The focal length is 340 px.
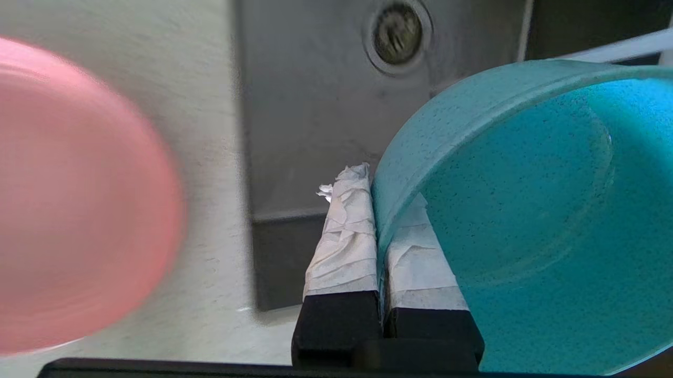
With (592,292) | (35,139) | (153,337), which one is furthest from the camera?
(153,337)

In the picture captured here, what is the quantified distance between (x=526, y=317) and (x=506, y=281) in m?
0.019

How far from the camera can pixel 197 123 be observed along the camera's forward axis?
0.789ft

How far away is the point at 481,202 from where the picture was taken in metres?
0.165

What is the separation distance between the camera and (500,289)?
0.180m

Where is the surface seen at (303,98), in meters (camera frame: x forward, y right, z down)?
(0.507, -0.050, -0.140)

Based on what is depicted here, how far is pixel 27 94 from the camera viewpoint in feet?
0.659

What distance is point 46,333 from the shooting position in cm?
23.9

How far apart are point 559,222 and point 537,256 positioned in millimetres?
21

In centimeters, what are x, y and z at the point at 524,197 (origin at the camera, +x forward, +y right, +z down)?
(16.5, 9.1, 0.2)

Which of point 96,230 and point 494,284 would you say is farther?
point 96,230

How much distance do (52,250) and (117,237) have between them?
0.042 metres

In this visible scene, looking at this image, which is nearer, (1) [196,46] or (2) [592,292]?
(2) [592,292]

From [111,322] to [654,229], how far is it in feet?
1.086

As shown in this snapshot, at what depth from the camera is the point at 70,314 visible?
0.247m

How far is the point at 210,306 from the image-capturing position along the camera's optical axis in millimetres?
299

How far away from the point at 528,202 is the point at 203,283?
252 millimetres

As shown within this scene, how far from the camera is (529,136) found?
14.8cm

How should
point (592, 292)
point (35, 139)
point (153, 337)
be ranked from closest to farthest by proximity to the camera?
point (592, 292), point (35, 139), point (153, 337)

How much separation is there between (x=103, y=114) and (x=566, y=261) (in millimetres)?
280

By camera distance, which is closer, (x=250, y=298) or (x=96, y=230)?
(x=96, y=230)

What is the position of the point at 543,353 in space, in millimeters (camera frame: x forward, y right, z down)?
(160, 97, 76)

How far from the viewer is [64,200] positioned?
22.8 centimetres
